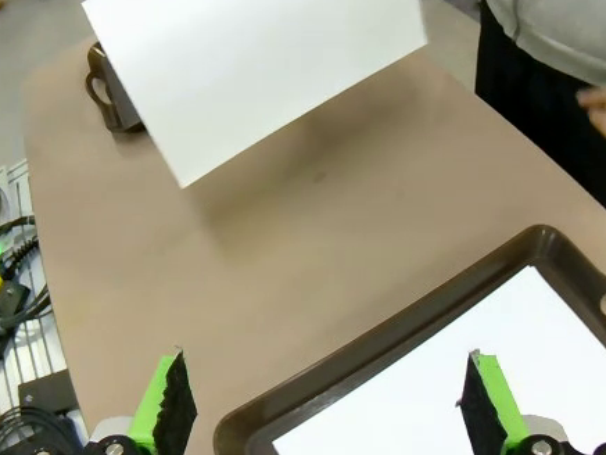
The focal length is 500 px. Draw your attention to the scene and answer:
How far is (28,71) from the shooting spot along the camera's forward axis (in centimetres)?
256.4

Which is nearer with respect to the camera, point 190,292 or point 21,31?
point 190,292

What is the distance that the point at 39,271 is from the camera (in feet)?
2.474

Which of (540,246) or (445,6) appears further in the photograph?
(445,6)

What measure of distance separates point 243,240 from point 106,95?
40.2 centimetres

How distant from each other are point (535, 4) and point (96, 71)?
694 mm

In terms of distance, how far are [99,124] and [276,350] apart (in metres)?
0.474

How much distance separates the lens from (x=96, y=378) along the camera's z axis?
0.490m

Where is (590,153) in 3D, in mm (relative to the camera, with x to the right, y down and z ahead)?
(444, -114, 682)

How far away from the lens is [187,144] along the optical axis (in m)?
0.415

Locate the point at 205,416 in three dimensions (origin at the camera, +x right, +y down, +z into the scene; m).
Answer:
(-0.093, 0.180, 0.449)

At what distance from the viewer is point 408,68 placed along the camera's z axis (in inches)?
26.26

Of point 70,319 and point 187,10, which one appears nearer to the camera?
point 187,10

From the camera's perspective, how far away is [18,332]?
0.705m

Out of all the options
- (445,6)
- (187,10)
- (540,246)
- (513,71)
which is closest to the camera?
(187,10)

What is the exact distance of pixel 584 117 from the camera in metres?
0.636

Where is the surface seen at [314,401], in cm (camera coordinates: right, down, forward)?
(0.9, 15.8, 43.5)

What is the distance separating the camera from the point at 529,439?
93mm

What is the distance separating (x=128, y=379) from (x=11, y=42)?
3329mm

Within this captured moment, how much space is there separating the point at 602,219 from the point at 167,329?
48.7 cm

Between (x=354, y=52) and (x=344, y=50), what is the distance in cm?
1.2

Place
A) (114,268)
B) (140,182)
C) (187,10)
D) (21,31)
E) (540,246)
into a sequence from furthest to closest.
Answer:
(21,31) > (140,182) > (114,268) > (540,246) > (187,10)

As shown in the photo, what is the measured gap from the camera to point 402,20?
46.1 centimetres
